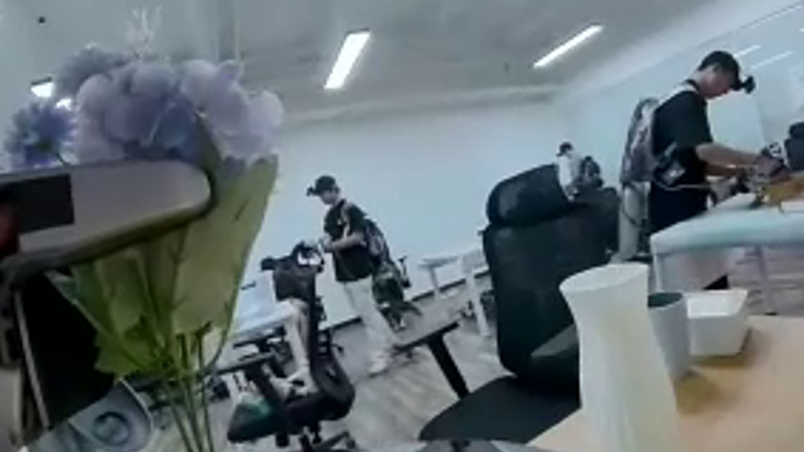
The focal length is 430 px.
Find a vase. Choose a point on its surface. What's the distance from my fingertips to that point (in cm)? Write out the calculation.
Where the fingertips would meet: pixel (438, 432), depth ≈ 10.7 cm
Vase: pixel (620, 365), depth ≈ 34.4 cm
Forward = object depth - fingertip depth = 34.4 - 10.7 = 23.7 cm
Right of the fingertips ≈ 13.9 cm
Down from the fingertips ≈ 6.1 cm
Straight-line distance = √(forward² + right² + down²) = √(23.7² + 13.9² + 6.1²) = 28.1 cm
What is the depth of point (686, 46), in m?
4.902
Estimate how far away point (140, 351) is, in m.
0.154
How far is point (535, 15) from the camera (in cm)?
599.3
